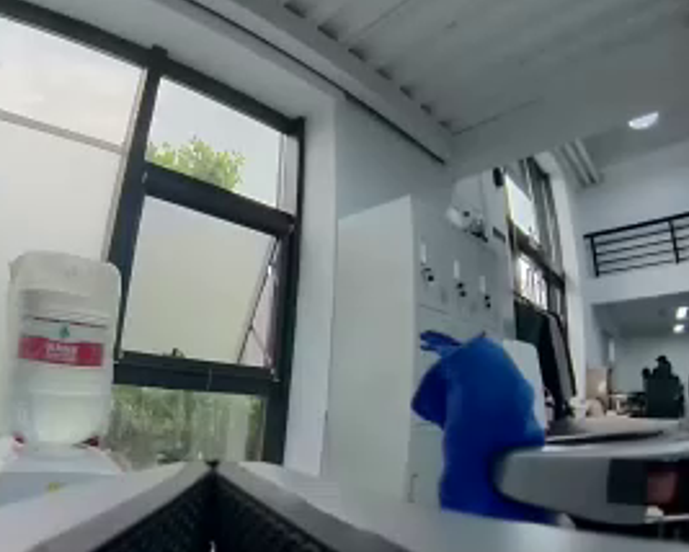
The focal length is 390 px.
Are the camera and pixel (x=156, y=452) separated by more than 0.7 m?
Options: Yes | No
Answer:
Yes
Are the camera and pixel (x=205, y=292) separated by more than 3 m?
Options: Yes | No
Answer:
No
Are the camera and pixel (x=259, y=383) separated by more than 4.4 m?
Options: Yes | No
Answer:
No
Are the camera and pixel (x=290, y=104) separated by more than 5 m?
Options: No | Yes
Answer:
No
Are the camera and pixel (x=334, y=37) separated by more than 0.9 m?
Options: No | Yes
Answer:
Yes
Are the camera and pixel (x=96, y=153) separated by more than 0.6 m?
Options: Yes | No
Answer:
Yes
